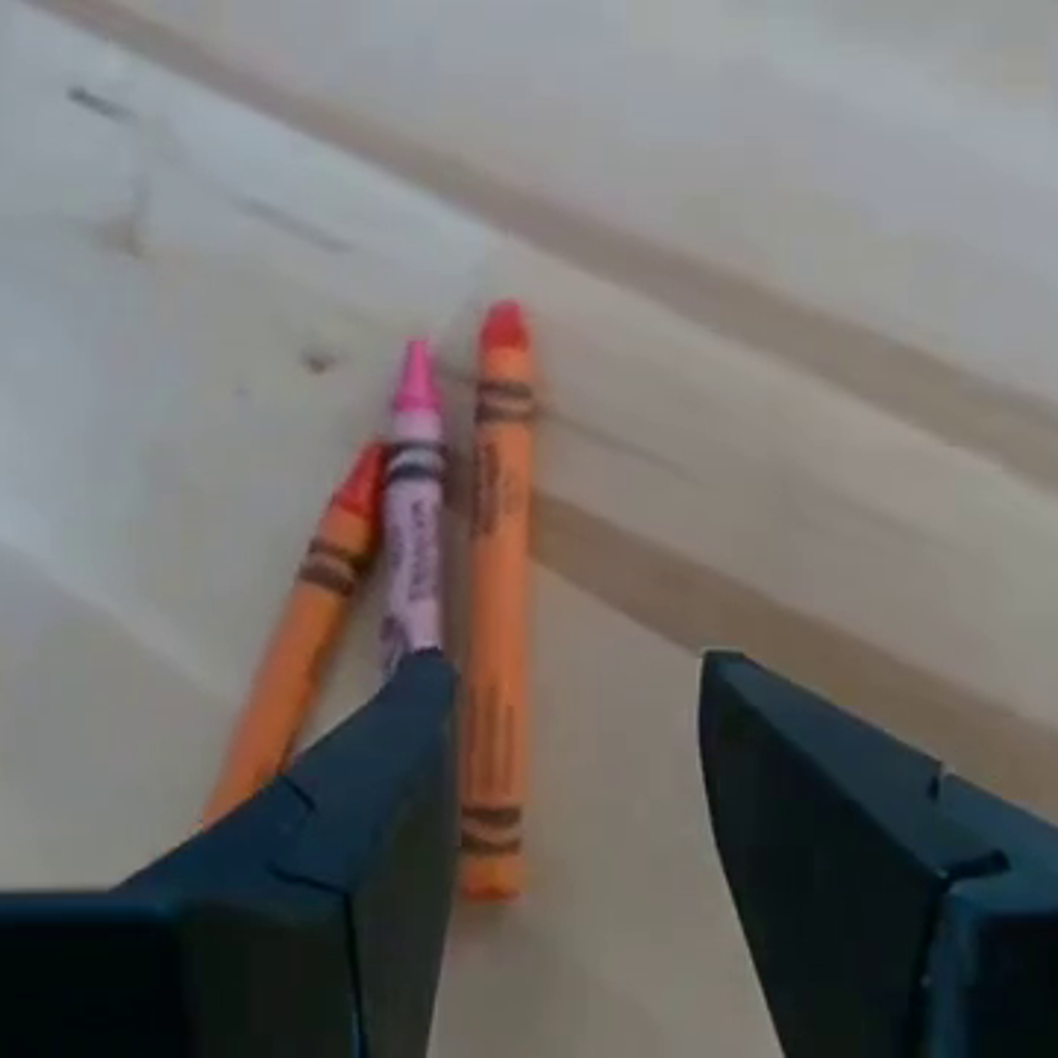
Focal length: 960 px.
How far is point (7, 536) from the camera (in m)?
0.163
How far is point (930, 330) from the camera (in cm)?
13.8
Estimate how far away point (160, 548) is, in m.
0.157
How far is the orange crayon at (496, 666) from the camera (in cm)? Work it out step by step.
True size ~ 8.8 cm
Opposite edges: (491, 898), (505, 304)
Size in pixels = sqrt((505 - 491)**2 + (898 - 304)**2) = 594 px
Depth = focal length * true size / size in pixels = 960 * 8.8 / 594 = 14.2 cm
